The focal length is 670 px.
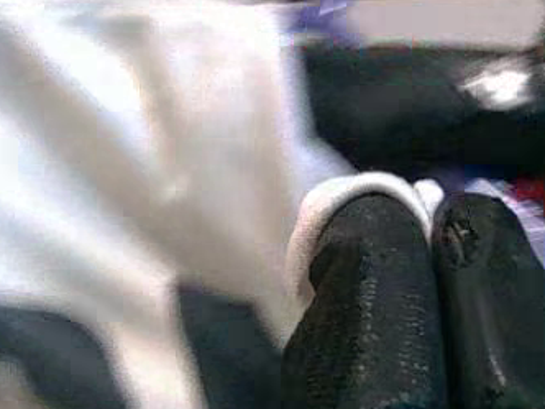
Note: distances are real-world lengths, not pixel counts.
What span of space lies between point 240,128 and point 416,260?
0.080 metres

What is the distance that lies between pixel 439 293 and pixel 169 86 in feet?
0.327

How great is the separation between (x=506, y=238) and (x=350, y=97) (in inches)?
3.48

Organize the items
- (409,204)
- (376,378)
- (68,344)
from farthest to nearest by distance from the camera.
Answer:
(68,344), (409,204), (376,378)

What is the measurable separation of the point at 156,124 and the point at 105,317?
45mm

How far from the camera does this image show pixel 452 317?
68mm

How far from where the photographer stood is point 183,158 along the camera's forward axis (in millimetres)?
149

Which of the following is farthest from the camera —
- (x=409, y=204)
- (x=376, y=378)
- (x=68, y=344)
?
(x=68, y=344)

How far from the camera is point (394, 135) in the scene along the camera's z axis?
0.515ft

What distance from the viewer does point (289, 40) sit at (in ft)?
0.527

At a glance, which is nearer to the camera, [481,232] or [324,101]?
[481,232]

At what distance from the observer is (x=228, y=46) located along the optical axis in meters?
0.155

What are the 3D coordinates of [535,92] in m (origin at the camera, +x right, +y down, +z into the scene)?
(0.062, -0.026, 0.149)

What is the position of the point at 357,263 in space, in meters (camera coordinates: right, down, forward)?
(0.009, 0.006, 0.073)

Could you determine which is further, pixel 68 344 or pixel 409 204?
pixel 68 344

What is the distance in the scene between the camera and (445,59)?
0.523 feet

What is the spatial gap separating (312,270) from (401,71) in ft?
0.293

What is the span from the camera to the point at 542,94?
14.8 centimetres

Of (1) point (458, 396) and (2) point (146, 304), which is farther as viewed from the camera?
(2) point (146, 304)

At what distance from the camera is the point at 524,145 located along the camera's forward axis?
0.152 m

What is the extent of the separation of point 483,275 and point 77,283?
0.100 metres

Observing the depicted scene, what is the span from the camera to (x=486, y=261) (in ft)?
0.232

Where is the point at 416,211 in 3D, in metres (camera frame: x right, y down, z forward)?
(0.020, 0.001, 0.089)
